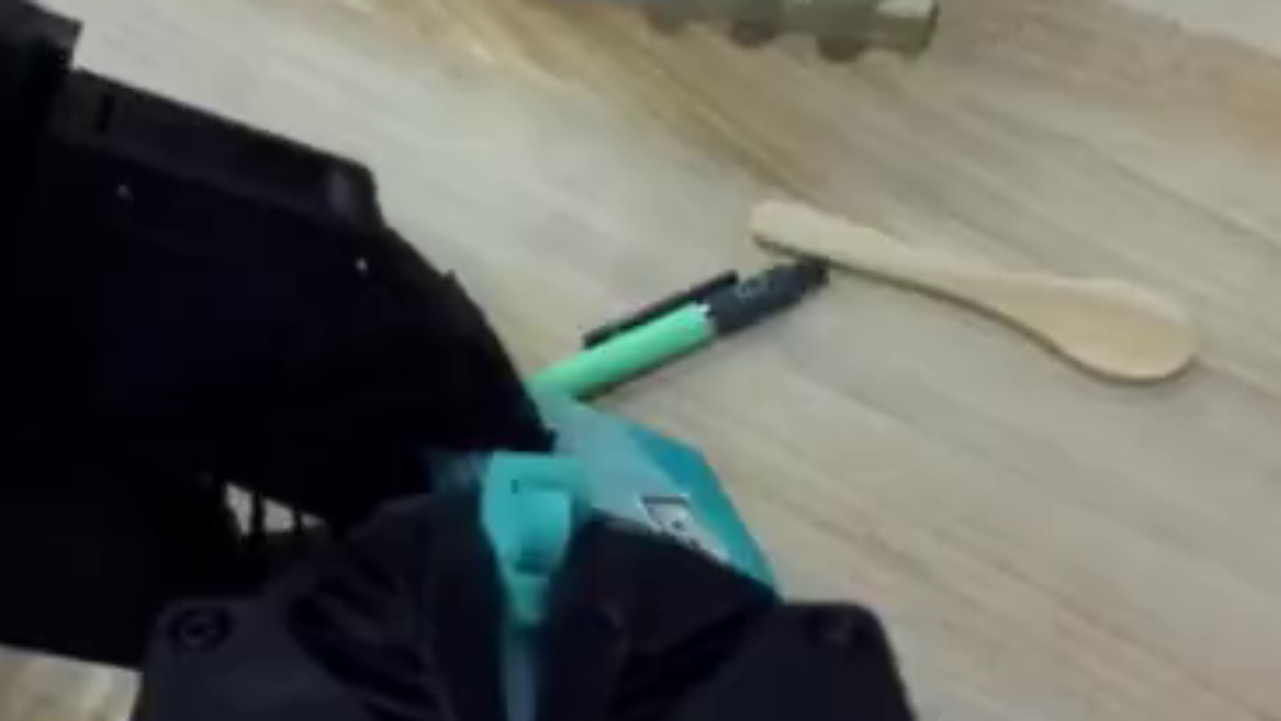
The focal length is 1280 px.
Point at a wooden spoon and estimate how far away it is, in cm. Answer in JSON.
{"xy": [1111, 327], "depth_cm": 30.9}
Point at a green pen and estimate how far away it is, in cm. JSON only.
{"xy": [628, 351], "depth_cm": 32.5}
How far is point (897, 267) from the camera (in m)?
0.325
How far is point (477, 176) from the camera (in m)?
0.364
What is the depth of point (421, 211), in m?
0.363
